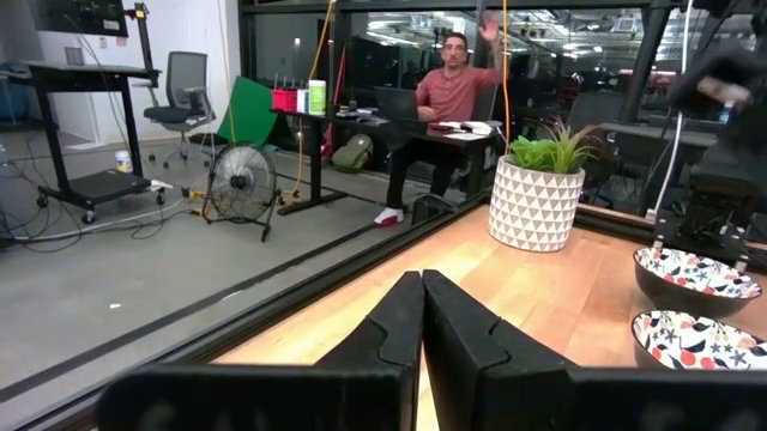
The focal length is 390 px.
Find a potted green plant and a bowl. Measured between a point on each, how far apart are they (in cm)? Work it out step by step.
Potted green plant: pixel (539, 172), depth ≈ 56.5 cm
Bowl: pixel (686, 341), depth ≈ 35.5 cm
Difference in the image plane ≈ 18.9 cm
Depth difference = 56.5 − 35.5 = 21.0 cm
Distance = √(difference in the image plane² + depth difference²) = √(18.9² + 21.0²) = 28.3 cm
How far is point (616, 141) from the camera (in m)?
1.171
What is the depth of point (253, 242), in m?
2.400
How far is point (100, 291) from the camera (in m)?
1.796
